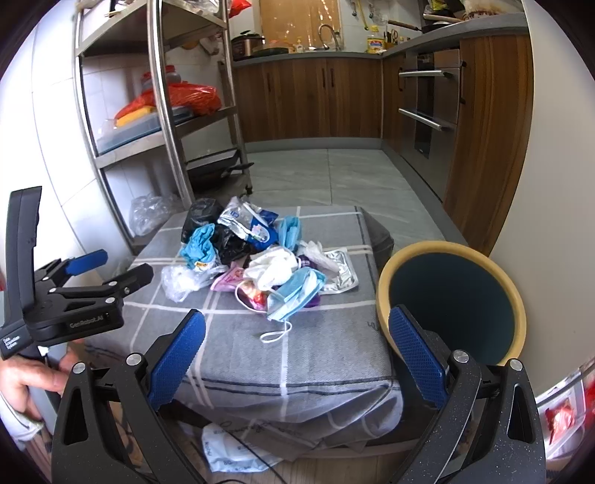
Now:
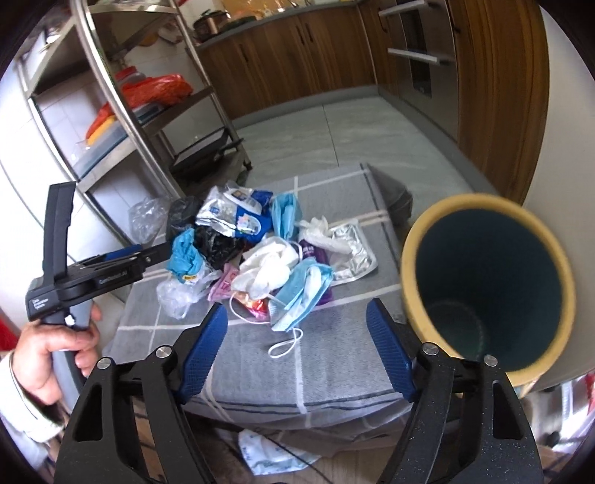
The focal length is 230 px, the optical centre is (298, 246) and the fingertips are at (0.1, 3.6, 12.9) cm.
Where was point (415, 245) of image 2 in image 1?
[392, 272]
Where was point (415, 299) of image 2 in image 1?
[387, 308]
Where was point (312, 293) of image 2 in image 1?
[308, 291]
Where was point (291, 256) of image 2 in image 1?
[294, 262]
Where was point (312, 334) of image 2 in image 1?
[299, 329]
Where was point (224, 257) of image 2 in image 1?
[232, 256]
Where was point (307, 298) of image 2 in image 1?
[303, 294]
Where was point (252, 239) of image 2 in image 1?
[259, 247]
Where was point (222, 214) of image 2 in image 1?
[240, 219]
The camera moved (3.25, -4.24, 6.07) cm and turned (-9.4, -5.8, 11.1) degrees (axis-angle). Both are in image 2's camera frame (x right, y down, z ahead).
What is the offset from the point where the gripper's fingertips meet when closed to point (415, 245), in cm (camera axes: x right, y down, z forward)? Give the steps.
Match in image 1: (392, 272)
Lens distortion: small
Corrected for the turn = (392, 272) rotated by (9.4, 5.8, -11.1) degrees = (420, 213)
Disparity in y = 213 − 245 = -32 px
Pixels from centre = 213 − 246 = -33 px
Depth = (focal length × move down − pixels from centre × move ahead) / disparity = (230 × (-4.24) − (-33) × 6.07) / (-32) = (-975.2 − (-200.31)) / (-32) = -774.89 / (-32) = 24.2 cm
Right of the camera ≈ 13.6 cm
Down from the camera ≈ -0.1 cm
Offset = (right, down, depth) − fingertips = (13.6, -0.1, 24.2) − (0.1, 3.6, 12.9) = (13.5, -3.7, 11.3) cm
If I closed now, would that point be between the fingertips? no
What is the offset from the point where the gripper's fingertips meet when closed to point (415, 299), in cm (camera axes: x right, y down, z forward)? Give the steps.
Match in image 1: (387, 308)
Lens distortion: large, but it has little effect on this depth
Corrected for the turn = (387, 308) rotated by (9.4, 5.8, -11.1) degrees = (419, 250)
Disparity in y = 250 − 299 = -49 px
Pixels from centre = 250 − 246 = 4 px
Depth = (focal length × move down − pixels from centre × move ahead) / disparity = (230 × (-4.24) − 4 × 6.07) / (-49) = (-975.2 − 24.28) / (-49) = -999.48 / (-49) = 20.4 cm
Right of the camera ≈ 11.7 cm
Down from the camera ≈ 5.3 cm
Offset = (right, down, depth) − fingertips = (11.7, 5.3, 20.4) − (0.1, 3.6, 12.9) = (11.6, 1.7, 7.5) cm
If I closed now, would that point be between the fingertips? no
